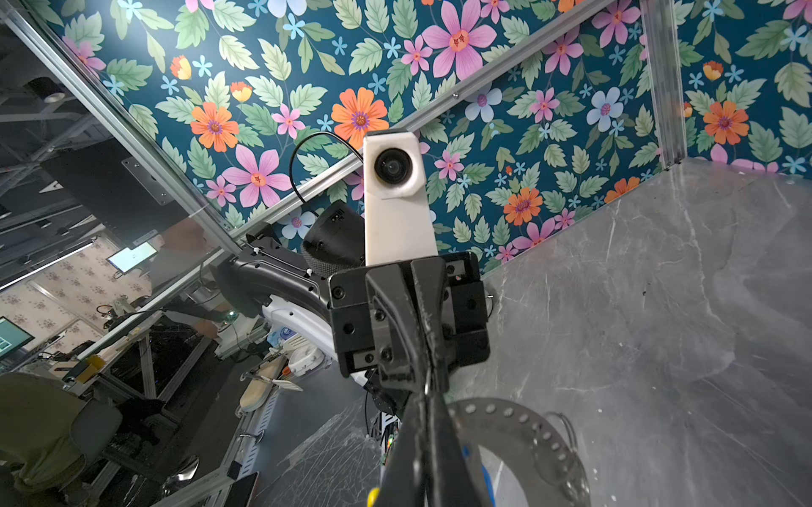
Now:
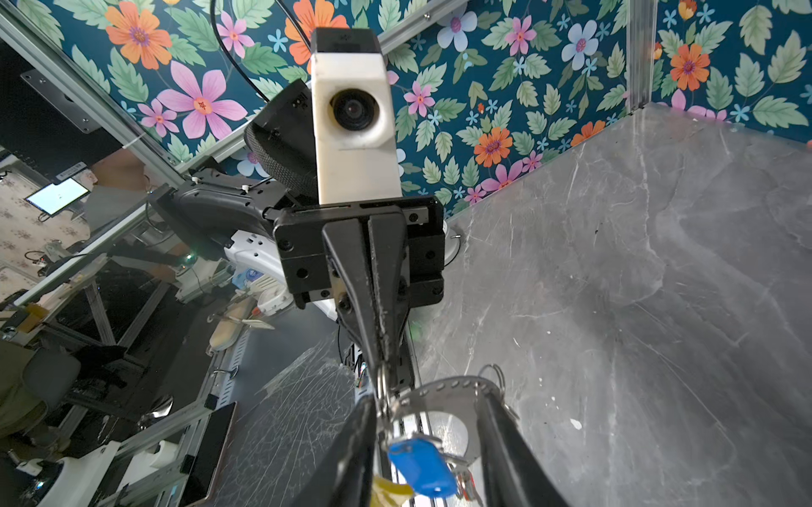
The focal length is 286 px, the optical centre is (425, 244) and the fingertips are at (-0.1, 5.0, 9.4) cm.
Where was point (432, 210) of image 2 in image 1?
[468, 262]
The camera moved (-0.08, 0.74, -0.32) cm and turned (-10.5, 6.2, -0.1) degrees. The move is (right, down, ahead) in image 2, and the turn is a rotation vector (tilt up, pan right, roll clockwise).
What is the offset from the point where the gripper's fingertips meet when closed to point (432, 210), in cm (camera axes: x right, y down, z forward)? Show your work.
In image 1: (468, 262)
Lens distortion: small, but non-square pixels can throw off triangulation
Depth by eye ≈ 18.8 cm
Right of the camera = (x - centre x) · depth / focal length = (432 - 425) · 18.8 / 286 = 0.5 cm
Down from the camera = (y - centre y) · depth / focal length = (210 - 244) · 18.8 / 286 = -2.2 cm
Offset = (right, down, depth) - fingertips = (0.5, -2.2, 18.8) - (-0.1, 5.0, 9.4) = (0.6, -7.2, 9.4) cm
Between the fingers? no
